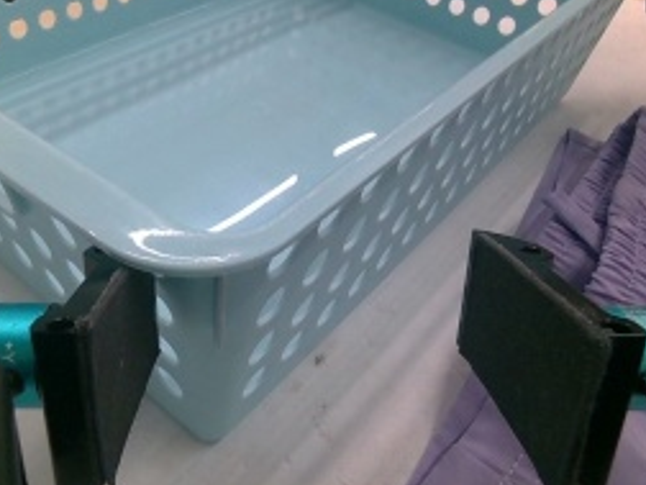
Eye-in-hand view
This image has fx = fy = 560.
Who's closer to the camera, pixel (601,137) or pixel (208,98)?
a. pixel (208,98) b. pixel (601,137)
Answer:
a. pixel (208,98)
If I'm looking through this camera, how far away is pixel (337,80)?
a. 0.290 m b. 0.202 m
Answer:
a. 0.290 m
Tell me the distance from the viewpoint to pixel (360,6).
a. 0.077 m b. 0.036 m c. 0.166 m d. 0.357 m
Answer:
d. 0.357 m
